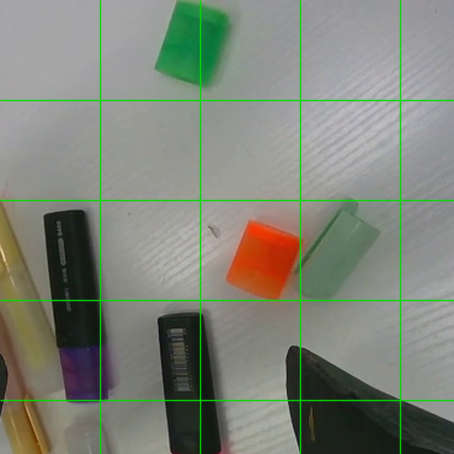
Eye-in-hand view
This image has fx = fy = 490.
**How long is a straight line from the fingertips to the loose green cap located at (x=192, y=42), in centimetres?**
14.9

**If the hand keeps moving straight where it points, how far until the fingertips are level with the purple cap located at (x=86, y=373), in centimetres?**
5.7

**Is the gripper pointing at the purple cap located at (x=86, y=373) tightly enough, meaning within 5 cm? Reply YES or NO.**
NO.

